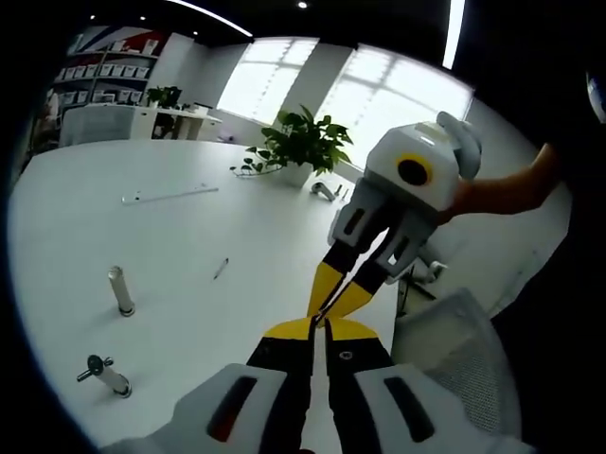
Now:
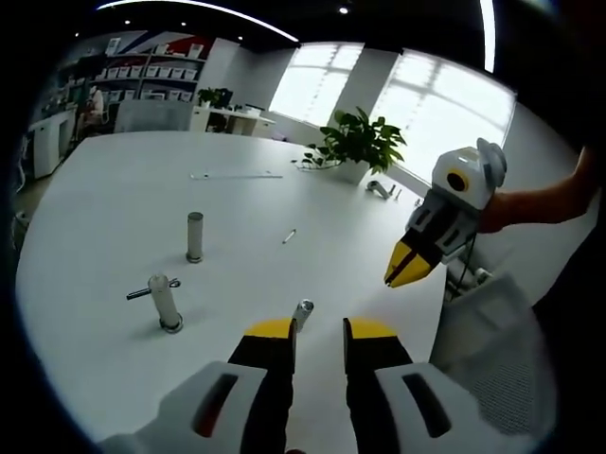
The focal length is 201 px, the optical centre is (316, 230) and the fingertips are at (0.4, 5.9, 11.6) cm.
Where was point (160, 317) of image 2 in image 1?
[109, 386]
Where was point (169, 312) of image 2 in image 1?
[115, 382]
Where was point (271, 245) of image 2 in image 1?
[203, 282]
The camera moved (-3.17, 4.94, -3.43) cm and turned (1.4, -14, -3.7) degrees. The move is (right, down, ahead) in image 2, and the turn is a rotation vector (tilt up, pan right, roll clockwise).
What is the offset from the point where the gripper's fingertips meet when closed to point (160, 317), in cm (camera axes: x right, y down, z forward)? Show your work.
Same point in image 1: (109, 386)
Lens distortion: too large to triangulate
Estimated depth ≈ 12.8 cm
Right of the camera ≈ -14.2 cm
Down from the camera ≈ 7.9 cm
Offset = (right, down, depth) - fingertips = (-14.2, 7.9, 12.8) - (0.4, 5.9, 11.6) = (-14.6, 2.0, 1.2) cm
Between the fingers? no
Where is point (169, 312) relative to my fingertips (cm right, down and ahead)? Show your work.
Same point in image 1: (115, 382)
Lens distortion: too large to triangulate
Estimated depth ≈ 12.8 cm
Right of the camera ≈ -12.8 cm
Down from the camera ≈ 7.1 cm
Offset = (right, down, depth) - fingertips = (-12.8, 7.1, 12.8) - (0.4, 5.9, 11.6) = (-13.2, 1.2, 1.2) cm
Between the fingers? no
